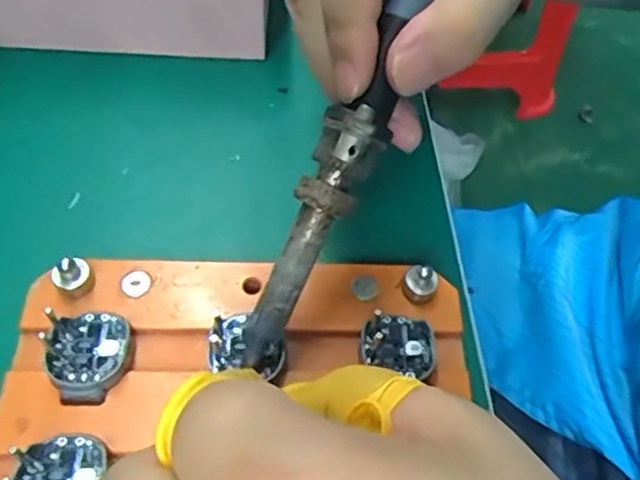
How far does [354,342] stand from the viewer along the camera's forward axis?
0.788 feet

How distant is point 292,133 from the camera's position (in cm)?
29.8

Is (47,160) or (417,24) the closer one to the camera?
(417,24)

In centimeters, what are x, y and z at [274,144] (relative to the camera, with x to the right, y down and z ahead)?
(-1.9, -4.3, 29.6)

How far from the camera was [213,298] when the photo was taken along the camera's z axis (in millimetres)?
241

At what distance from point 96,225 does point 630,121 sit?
113.6cm

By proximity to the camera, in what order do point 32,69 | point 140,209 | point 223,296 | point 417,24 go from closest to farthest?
point 417,24
point 223,296
point 140,209
point 32,69

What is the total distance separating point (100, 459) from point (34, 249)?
0.10m

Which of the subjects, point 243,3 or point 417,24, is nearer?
point 417,24

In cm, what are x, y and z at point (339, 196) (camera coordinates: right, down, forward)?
(0.7, -1.4, 21.0)

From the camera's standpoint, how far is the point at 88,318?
23.4 centimetres

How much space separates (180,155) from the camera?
0.953 feet

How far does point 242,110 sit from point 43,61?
0.10m

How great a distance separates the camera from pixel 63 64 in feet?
1.04

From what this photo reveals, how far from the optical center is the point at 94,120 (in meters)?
0.30

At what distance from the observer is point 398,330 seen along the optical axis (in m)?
0.24

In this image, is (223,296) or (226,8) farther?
(226,8)

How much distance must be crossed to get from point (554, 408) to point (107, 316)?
8.87 inches

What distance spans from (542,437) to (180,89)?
0.828 ft

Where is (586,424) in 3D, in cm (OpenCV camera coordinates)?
(13.1, 9.0, 32.3)

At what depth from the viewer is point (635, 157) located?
3.837 feet

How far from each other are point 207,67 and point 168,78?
0.02 m

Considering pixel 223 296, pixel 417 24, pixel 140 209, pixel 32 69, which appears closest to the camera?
pixel 417 24
